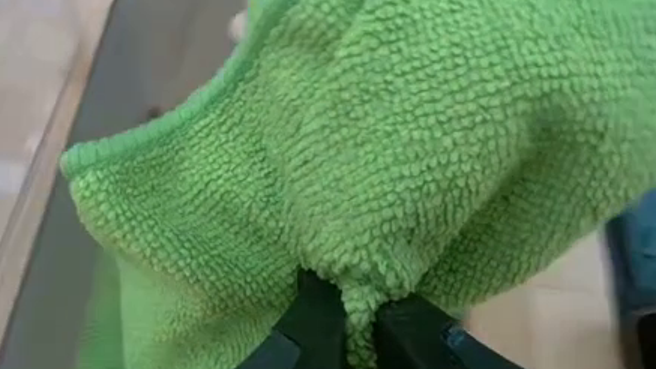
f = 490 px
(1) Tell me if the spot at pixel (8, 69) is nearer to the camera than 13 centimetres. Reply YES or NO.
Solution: NO
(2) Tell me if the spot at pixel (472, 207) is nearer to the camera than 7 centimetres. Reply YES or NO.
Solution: NO
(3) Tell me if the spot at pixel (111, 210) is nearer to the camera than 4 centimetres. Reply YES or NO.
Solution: NO
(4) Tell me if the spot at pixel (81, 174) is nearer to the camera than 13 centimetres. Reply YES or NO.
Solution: YES
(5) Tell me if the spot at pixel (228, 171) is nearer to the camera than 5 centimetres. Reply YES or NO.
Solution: NO
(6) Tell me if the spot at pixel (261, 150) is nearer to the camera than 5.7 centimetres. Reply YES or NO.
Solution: NO
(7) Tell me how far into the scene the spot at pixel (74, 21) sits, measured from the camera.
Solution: 26.0 centimetres
